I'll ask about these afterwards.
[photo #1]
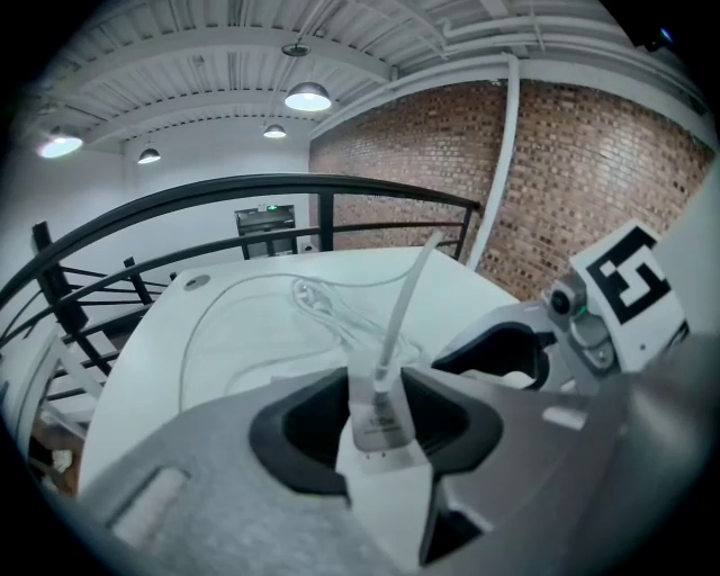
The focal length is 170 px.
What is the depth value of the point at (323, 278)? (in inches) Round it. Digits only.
14
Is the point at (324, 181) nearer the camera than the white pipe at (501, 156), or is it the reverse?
point at (324, 181)
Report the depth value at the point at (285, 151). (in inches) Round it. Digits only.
147
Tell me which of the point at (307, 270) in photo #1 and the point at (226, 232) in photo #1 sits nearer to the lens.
point at (307, 270) in photo #1
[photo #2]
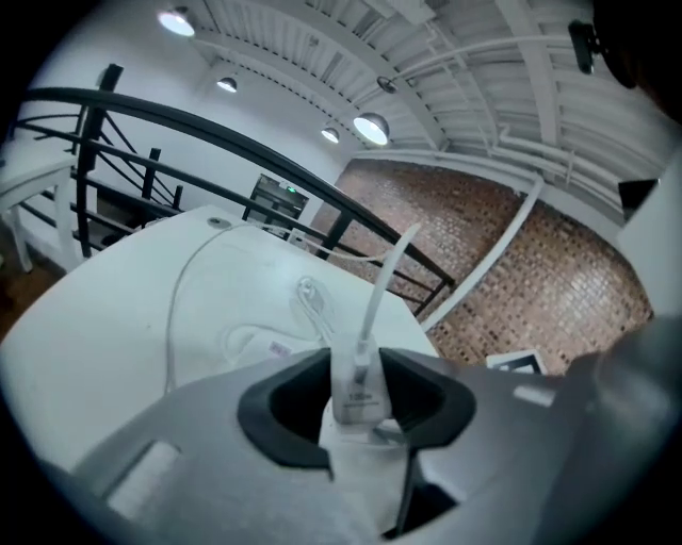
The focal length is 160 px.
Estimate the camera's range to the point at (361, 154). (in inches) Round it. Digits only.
165
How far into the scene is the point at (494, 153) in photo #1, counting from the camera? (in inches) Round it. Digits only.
44
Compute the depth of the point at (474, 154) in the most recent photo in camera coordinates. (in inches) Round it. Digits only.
70
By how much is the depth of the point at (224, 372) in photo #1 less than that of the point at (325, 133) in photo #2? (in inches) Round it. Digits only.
122
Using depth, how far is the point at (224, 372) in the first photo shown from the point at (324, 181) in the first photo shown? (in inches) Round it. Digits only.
28
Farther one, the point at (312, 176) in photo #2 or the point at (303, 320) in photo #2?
point at (312, 176) in photo #2
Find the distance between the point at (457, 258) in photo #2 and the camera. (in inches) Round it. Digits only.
67
